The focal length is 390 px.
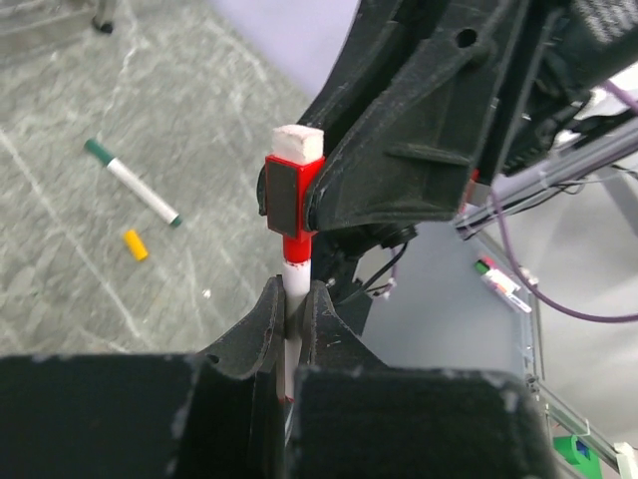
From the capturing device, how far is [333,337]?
0.09 metres

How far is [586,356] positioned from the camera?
3.767ft

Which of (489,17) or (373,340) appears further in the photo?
(373,340)

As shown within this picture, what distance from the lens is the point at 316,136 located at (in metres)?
0.10

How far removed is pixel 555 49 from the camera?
0.635ft

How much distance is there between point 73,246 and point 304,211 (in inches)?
12.88

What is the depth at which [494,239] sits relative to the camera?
88.7cm

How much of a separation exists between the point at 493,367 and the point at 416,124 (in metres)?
0.66

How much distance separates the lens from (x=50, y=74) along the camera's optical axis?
1.346ft

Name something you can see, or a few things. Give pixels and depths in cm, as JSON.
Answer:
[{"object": "green pen", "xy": [132, 182], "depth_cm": 40.6}, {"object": "red cap", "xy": [296, 242], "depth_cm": 11.8}, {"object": "table", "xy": [60, 279], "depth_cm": 33.4}]

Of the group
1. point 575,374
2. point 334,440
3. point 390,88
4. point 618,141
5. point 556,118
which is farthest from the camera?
point 575,374

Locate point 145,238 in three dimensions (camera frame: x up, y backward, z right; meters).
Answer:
(0.004, -0.397, -0.176)

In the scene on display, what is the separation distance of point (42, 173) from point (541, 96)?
1.359 ft

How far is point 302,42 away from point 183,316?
526 millimetres

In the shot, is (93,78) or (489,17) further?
(93,78)

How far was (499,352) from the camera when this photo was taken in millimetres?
709

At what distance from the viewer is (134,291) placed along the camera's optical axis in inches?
14.48

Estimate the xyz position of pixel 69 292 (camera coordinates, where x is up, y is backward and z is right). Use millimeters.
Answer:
(-44, -335, -215)
